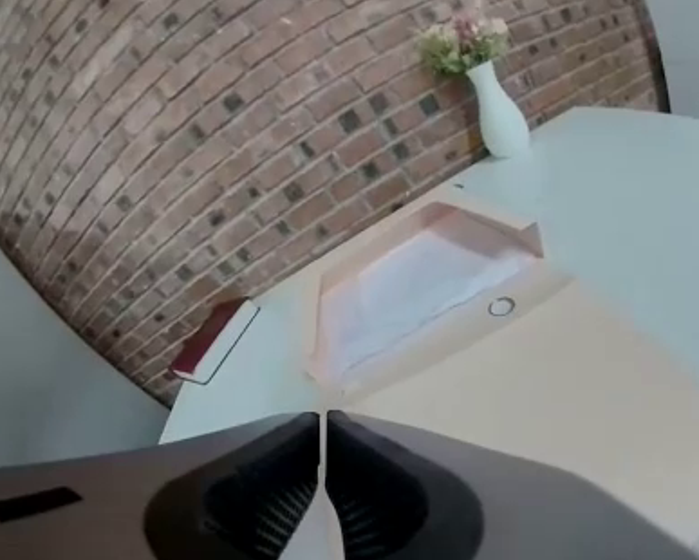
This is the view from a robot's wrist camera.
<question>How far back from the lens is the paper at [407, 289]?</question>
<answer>42.5 centimetres</answer>
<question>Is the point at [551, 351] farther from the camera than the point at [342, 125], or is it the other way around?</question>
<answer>The point at [342, 125]</answer>
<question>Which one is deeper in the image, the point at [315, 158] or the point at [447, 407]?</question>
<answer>The point at [315, 158]</answer>
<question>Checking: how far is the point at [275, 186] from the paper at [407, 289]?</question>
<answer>40.6 centimetres</answer>
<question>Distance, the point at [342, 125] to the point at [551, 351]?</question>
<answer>58.5 centimetres</answer>
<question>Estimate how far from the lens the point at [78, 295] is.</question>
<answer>64.1 centimetres</answer>
